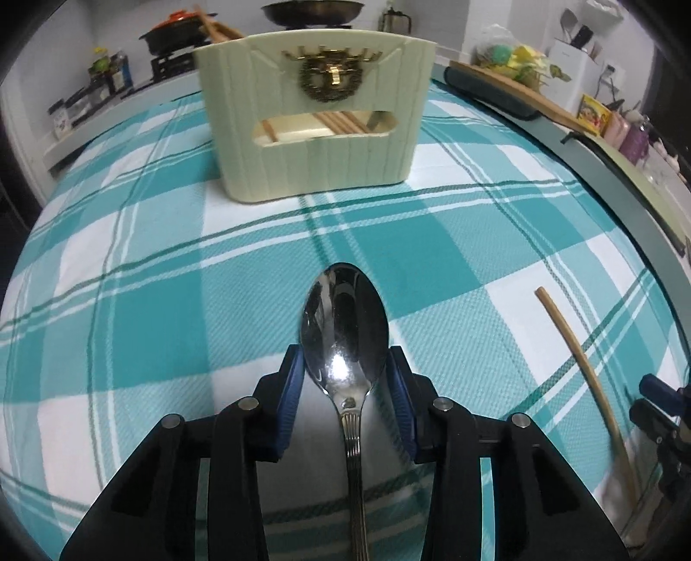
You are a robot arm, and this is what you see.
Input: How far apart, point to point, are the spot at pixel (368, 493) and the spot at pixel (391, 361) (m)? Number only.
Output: 0.062
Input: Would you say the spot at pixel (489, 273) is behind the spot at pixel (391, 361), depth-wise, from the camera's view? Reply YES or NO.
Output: YES
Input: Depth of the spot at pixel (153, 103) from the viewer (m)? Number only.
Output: 0.362
